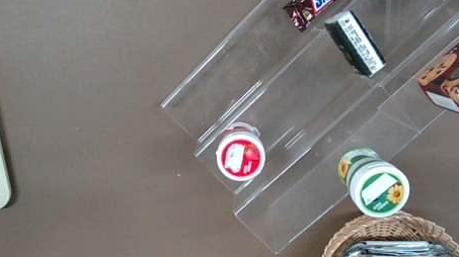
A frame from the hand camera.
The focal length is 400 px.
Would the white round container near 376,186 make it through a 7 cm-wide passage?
yes
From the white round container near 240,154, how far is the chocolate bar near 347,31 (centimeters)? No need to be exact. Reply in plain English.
My estimate is 16 cm.
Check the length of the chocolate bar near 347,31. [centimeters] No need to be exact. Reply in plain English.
I'd put the chocolate bar near 347,31 at 7 cm.
